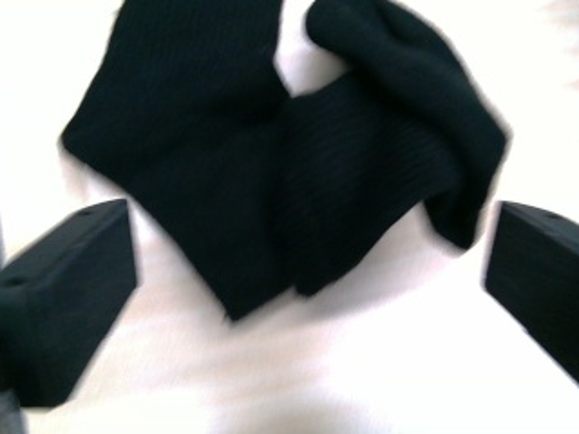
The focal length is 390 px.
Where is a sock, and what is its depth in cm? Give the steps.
Position in the image: (172, 129)
Edges: (84, 161), (278, 157)
Span in pixels = sqrt((278 - 84)^2 + (161 - 157)^2) = 194 px
Physical span: about 8.2 cm
Depth = focal length * physical span / span in pixels = 390 * 8.2 / 194 = 16.5 cm
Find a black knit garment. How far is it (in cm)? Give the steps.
Position in the image: (274, 178)
Edges: (82, 160), (500, 160)
Span in pixels = 500 - 82 = 418 px
Physical span: about 16.8 cm
Depth = focal length * physical span / span in pixels = 390 * 16.8 / 418 = 15.7 cm
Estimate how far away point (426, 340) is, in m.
0.165
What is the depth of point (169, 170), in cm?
16.8
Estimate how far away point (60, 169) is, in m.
0.165
